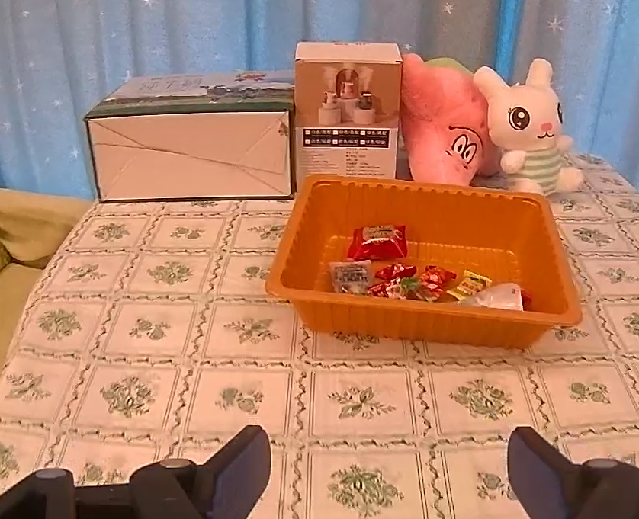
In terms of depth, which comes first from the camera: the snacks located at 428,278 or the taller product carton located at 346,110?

snacks

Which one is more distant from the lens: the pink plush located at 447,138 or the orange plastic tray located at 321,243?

pink plush

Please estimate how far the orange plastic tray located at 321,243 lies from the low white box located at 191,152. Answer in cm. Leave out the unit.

22.6

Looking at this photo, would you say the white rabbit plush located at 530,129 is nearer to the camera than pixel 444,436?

No

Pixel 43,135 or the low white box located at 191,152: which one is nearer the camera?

low white box located at 191,152

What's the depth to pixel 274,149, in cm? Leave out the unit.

71.1

